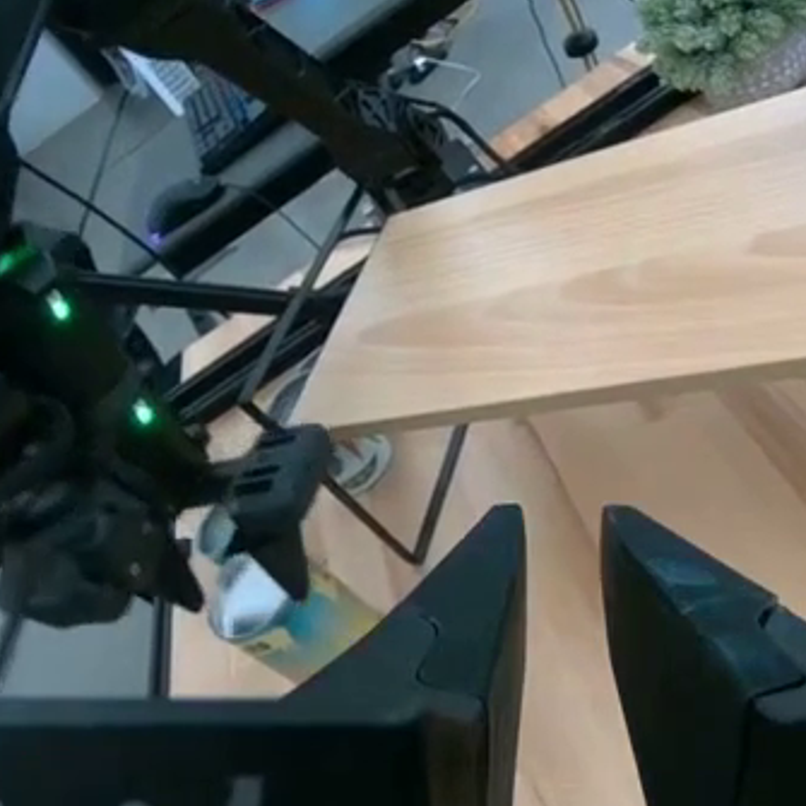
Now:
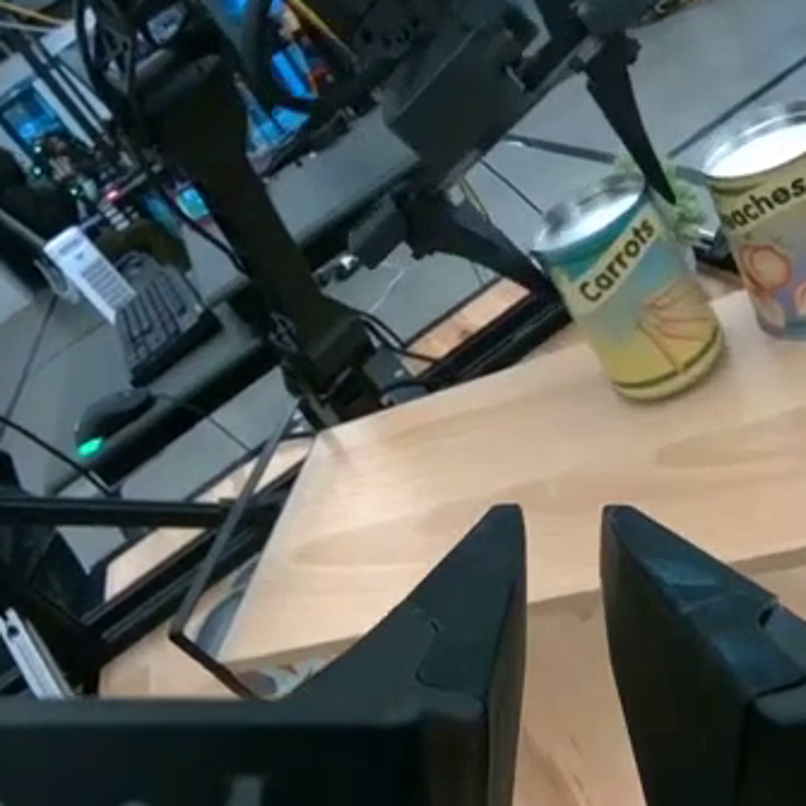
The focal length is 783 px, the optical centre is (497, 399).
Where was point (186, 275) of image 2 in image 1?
hidden
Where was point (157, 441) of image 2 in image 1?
[227, 233]
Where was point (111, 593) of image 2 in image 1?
[186, 375]
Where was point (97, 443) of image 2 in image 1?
[169, 231]
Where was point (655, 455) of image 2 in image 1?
[749, 245]
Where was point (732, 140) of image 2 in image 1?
out of view
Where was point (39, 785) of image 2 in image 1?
on the gripper
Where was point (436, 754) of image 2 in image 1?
on the gripper
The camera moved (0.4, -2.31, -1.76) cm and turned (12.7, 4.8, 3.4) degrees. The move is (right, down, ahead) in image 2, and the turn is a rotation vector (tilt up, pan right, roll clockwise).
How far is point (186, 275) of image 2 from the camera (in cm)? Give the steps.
Same point in image 1: hidden, so can't triangulate
Estimated depth ≈ 137.4 cm
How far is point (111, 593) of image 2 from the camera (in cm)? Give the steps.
Same point in image 1: (186, 375)
Lens distortion: small
Corrected for the turn = (186, 375) rotated by (-12.7, -4.8, -3.4) degrees = (104, 575)
Disparity in y = 575 - 593 = -18 px
Pixels from centre = 575 - 399 = 176 px
Depth = (focal length × move down - pixels from centre × move ahead) / disparity = (783 × (-2.31) - 176 × (-1.76)) / (-18) = (-1808.73 - (-309.76)) / (-18) = -1498.97 / (-18) = 83.3 cm
